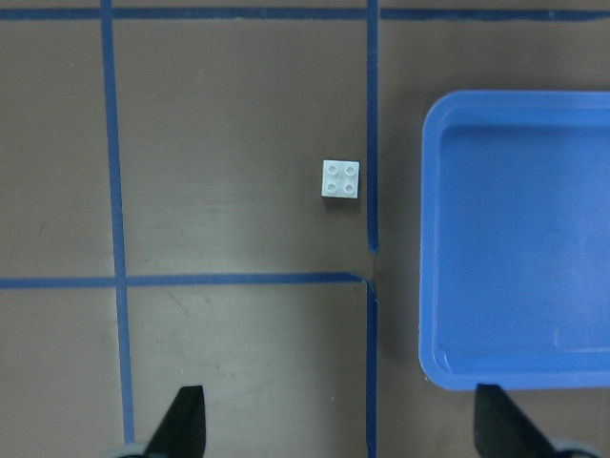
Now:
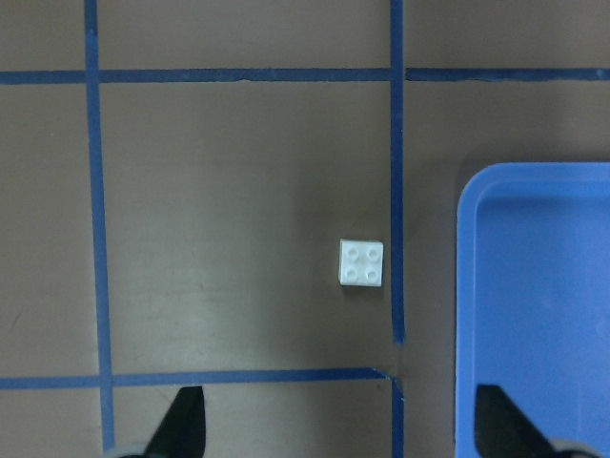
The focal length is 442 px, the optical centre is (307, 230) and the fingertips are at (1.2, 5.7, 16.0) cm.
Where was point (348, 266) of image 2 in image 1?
[329, 181]
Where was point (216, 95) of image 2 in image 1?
[215, 31]
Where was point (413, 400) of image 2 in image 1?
[384, 301]
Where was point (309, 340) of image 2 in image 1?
[295, 247]
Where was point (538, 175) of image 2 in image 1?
[493, 102]
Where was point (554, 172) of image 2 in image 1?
[507, 99]
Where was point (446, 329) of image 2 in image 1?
[414, 241]
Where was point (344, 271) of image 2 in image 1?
[325, 185]
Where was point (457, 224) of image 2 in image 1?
[422, 145]
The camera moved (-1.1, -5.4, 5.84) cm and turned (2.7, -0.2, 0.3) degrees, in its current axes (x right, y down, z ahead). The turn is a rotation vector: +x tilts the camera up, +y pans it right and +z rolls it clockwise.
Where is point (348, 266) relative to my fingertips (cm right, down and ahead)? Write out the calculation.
Match in image 1: (329, 181)
Lens distortion: small
With the camera's turn undone = (329, 181) rotated by (-2.7, 0.2, -0.3) degrees = (330, 202)
Disparity in y = 202 - 266 = -64 px
Pixels from centre = 202 - 230 = -28 px
Depth = (focal length × move down - pixels from centre × move ahead) / disparity = (442 × (-5.4) - (-28) × 5.84) / (-64) = (-2386.8 - (-163.52)) / (-64) = -2223.28 / (-64) = 34.7 cm
Right of the camera = (x - centre x) × depth / focal length = (348 - 307) × 34.7 / 442 = 3.2 cm
Down from the camera = (y - centre y) × depth / focal length = (266 - 230) × 34.7 / 442 = 2.8 cm
Offset = (right, down, depth) - fingertips = (3.2, 2.8, 34.7) - (1.2, 5.7, 16.0) = (2.0, -2.9, 18.7) cm
Between the fingers? no
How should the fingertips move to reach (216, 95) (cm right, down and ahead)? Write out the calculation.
Match in image 1: (215, 31)
Lens distortion: small
With the camera's turn undone = (215, 31) rotated by (-2.7, 0.2, -0.3) degrees = (217, 56)
Disparity in y = 56 - 95 = -39 px
Pixels from centre = 56 - 230 = -174 px
Depth = (focal length × move down - pixels from centre × move ahead) / disparity = (442 × (-5.4) - (-174) × 5.84) / (-39) = (-2386.8 - (-1016.16)) / (-39) = -1370.64 / (-39) = 35.1 cm
Right of the camera = (x - centre x) × depth / focal length = (216 - 307) × 35.1 / 442 = -7.2 cm
Down from the camera = (y - centre y) × depth / focal length = (95 - 230) × 35.1 / 442 = -10.7 cm
Offset = (right, down, depth) - fingertips = (-7.2, -10.7, 35.1) - (1.2, 5.7, 16.0) = (-8.4, -16.4, 19.1) cm
Between the fingers? no
